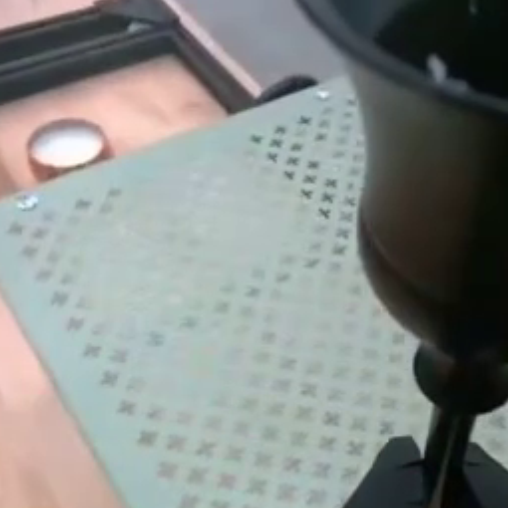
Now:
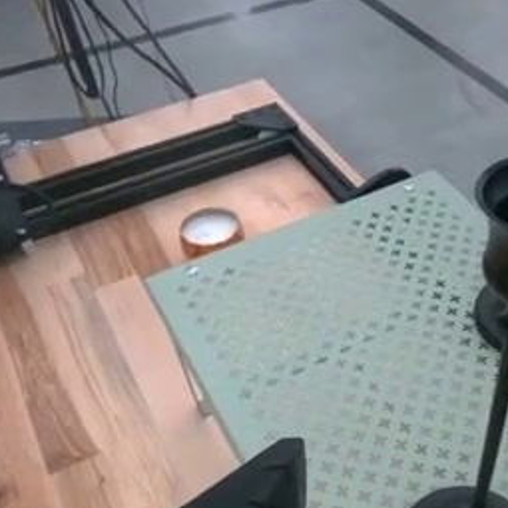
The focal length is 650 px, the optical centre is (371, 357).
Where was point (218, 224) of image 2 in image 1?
[77, 139]
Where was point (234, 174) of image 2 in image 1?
[98, 77]
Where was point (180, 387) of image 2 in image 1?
[34, 351]
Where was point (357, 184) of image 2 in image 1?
[255, 93]
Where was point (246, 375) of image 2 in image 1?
[108, 352]
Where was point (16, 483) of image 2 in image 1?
out of view
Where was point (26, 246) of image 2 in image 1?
out of view
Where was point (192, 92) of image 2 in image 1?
out of view
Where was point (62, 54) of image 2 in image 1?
out of view
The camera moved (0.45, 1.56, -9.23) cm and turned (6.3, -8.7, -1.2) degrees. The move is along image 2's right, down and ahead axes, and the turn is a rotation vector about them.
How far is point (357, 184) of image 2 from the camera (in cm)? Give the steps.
In image 1: (255, 93)
Lens distortion: small
Without the rotation = (255, 93) rotated by (-6.3, 8.7, 1.2) degrees = (362, 175)
Shift in y = 175 - 184 = -9 px, too small to triangulate
Estimated depth ~ 71.7 cm
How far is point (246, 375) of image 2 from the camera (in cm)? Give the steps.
In image 1: (108, 352)
Lens distortion: small
Without the rotation = (108, 352) rotated by (-6.3, 8.7, 1.2) degrees = (216, 418)
Shift in y = 418 - 375 = 43 px
Pixels from centre = 418 - 357 = 61 px
Depth = (focal length * move down - pixels from centre * move ahead) / shift = (650 * 1.56 - 61 * (-9.23)) / 43 = (1014 - (-563.03)) / 43 = 1577.03 / 43 = 36.7 cm
